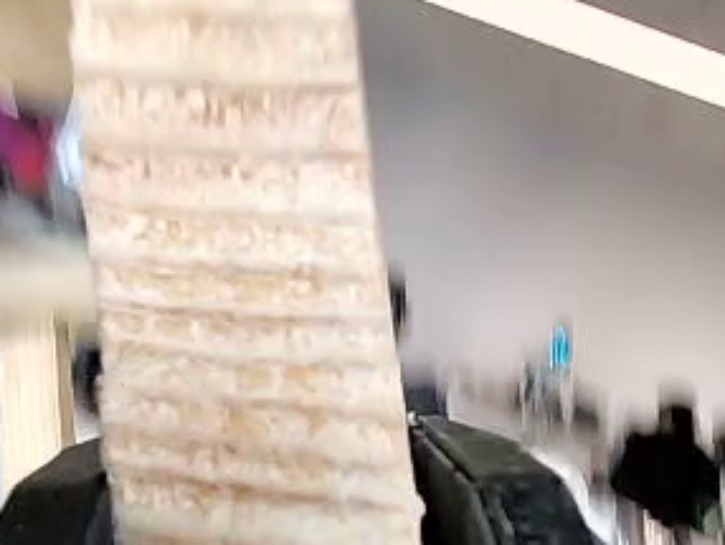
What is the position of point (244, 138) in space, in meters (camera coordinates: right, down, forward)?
(-0.012, -0.013, 0.078)

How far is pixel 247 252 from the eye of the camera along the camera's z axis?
2.91 inches

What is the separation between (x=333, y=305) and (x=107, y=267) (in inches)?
0.87

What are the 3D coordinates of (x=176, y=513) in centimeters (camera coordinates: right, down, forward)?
(-1.6, 2.1, 6.4)

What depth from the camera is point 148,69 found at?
0.080m

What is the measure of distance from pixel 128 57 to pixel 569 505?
60 mm

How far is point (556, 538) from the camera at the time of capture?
6.1cm

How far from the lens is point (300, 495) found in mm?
65

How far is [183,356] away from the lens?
69mm

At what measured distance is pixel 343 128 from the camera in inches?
3.13

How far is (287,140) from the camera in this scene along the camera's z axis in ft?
0.257

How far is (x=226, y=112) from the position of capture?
0.079m

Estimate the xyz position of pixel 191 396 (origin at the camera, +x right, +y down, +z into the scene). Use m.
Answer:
(-0.016, 0.011, 0.068)

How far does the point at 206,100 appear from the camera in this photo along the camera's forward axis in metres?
0.079
